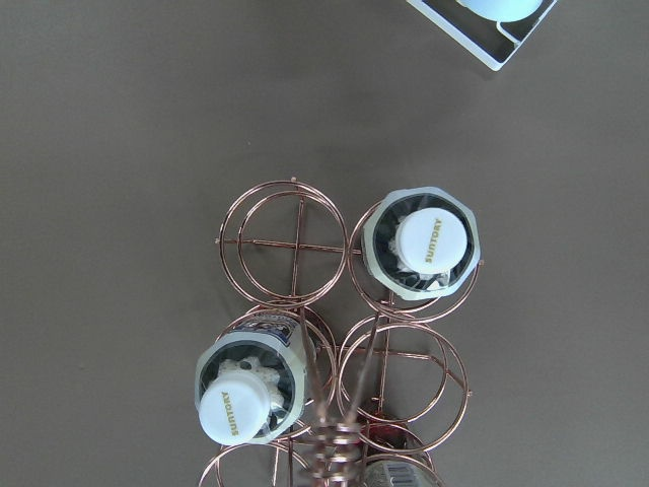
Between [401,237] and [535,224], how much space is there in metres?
0.24

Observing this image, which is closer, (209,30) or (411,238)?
(411,238)

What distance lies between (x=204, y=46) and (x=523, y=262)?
0.35 m

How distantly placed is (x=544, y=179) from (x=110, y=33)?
0.42m

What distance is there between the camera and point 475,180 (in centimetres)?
43.0

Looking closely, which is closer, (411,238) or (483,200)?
(411,238)

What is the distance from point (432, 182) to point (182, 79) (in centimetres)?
24.9

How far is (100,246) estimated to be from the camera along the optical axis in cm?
43.4

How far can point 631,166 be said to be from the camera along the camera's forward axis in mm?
428

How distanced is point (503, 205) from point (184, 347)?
0.32m

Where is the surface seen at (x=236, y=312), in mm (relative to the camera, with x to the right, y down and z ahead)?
(-81, 61, 432)

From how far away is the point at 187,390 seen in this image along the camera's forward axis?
43.2cm

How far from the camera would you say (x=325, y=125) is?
1.421 ft

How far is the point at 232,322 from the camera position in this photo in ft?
1.38

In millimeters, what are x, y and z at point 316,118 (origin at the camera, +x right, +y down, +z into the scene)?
(-7, -118, 433)

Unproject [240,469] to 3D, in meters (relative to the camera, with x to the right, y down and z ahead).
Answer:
(-0.077, 0.203, 0.429)

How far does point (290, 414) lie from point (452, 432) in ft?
0.72

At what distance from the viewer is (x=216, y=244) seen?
0.43m

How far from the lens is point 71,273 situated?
434 millimetres

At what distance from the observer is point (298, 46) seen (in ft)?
1.43
